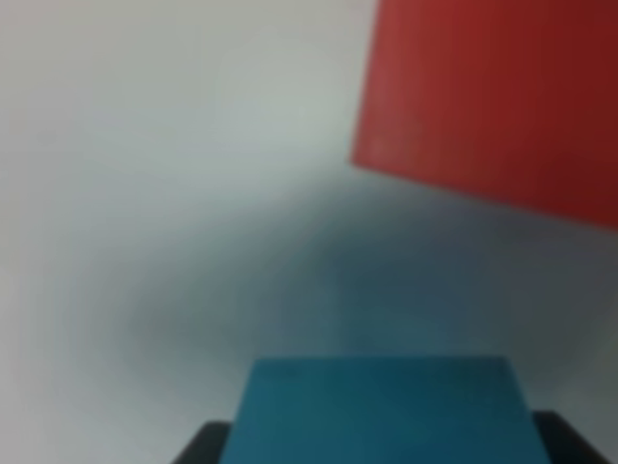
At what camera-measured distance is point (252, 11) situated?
6.02 inches

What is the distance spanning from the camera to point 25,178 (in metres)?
0.167

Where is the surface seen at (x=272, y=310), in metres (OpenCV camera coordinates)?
(-0.008, 0.017, 0.168)

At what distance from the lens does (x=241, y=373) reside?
172mm

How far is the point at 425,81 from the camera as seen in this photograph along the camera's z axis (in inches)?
6.18

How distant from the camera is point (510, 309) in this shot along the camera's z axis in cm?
16.2

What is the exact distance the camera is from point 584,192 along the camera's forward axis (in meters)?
0.157

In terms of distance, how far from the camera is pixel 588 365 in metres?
0.160

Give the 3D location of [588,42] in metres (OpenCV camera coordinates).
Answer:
(0.053, -0.036, 0.151)

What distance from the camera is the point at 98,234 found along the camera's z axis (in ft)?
0.551

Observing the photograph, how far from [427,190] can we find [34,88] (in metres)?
0.081

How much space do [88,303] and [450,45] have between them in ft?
0.302

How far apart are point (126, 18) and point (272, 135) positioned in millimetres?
35

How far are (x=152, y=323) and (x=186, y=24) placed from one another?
0.062 meters
